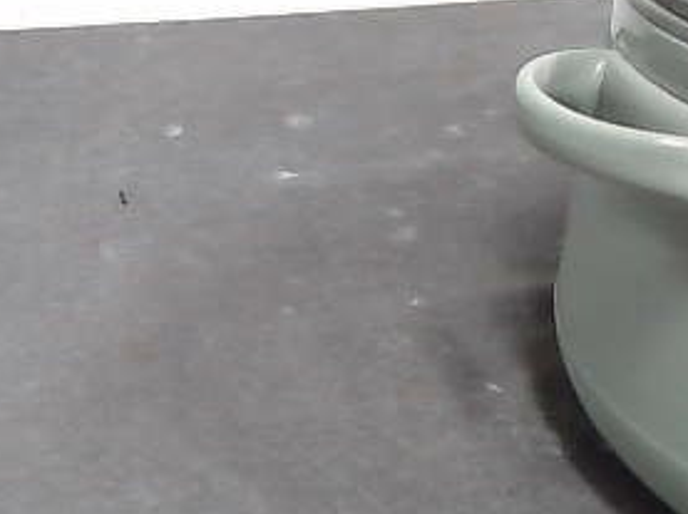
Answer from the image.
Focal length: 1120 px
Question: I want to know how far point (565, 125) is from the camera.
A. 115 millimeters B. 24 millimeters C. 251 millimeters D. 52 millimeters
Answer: C

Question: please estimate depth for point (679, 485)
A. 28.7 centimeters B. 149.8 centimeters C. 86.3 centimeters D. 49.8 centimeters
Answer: A

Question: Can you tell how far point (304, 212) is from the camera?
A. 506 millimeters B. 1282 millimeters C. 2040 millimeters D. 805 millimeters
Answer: A

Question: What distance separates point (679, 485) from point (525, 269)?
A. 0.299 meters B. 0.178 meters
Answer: B

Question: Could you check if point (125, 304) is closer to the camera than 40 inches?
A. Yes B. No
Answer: A

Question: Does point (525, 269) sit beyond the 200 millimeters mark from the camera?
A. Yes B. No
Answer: A

